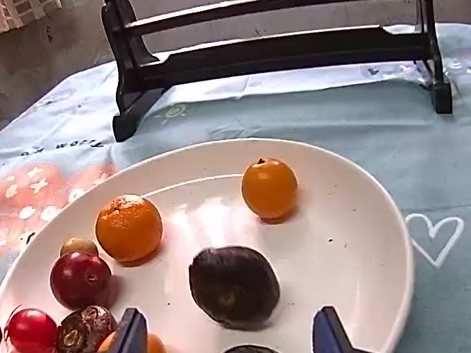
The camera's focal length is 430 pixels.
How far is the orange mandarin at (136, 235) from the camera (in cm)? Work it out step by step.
Physical span: about 4.6 cm
Opposite edges: (106, 205), (154, 254)
Span in pixels = sqrt((154 - 106)^2 + (254 - 205)^2) = 69 px
Depth = focal length * physical span / span in pixels = 430 * 4.6 / 69 = 28.7 cm
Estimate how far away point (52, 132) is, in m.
0.519
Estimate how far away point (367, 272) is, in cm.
22.5
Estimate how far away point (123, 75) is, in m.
0.461
